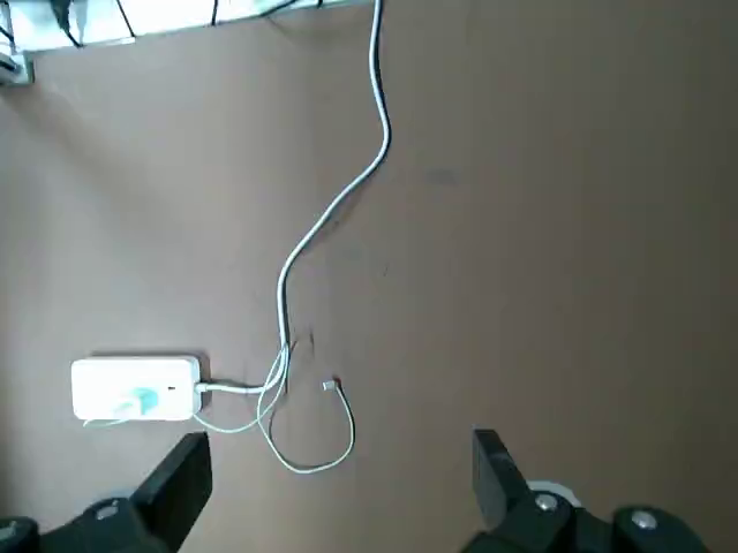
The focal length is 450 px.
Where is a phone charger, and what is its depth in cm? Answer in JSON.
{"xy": [113, 388], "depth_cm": 64.1}
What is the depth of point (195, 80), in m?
0.642
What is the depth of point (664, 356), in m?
0.614
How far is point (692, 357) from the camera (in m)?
0.611
